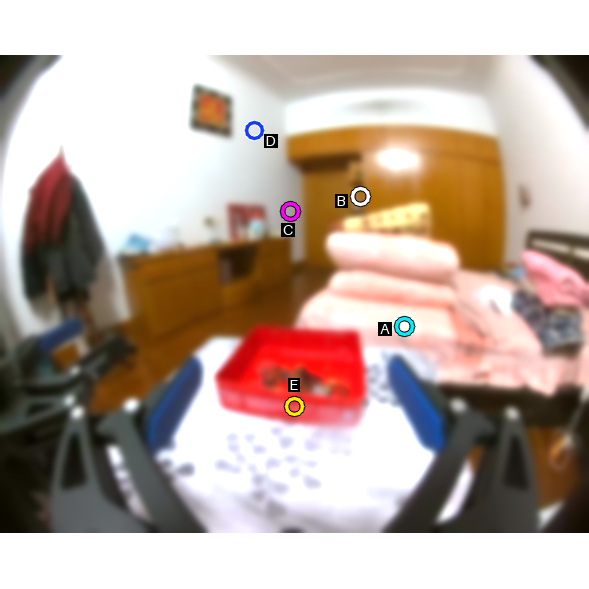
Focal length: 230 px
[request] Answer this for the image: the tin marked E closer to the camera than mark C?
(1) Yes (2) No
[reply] (1) Yes
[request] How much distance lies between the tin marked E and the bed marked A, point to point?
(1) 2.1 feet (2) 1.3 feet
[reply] (1) 2.1 feet
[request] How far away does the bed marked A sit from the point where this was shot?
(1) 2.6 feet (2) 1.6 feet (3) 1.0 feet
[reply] (1) 2.6 feet
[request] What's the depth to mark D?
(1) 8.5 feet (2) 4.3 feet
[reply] (1) 8.5 feet
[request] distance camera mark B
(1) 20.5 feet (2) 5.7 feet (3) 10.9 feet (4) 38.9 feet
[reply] (3) 10.9 feet
